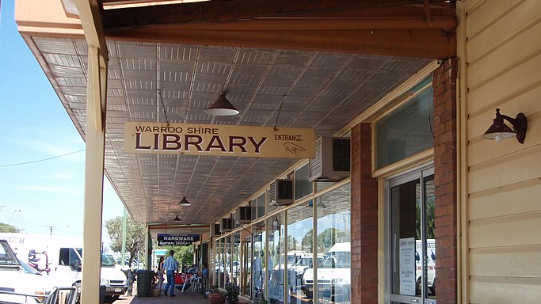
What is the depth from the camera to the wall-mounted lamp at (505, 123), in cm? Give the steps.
Edge pixels: (483, 133), (524, 141)
Physical span parallel to the image plane ≈ 28.9 cm
Span in pixels = √((524 − 483)² + (141 − 133)²) = 42 px
Focal length ≈ 610 px
Distance = focal length × physical span / span in pixels = 610 × 28.9 / 42 = 419.7 cm
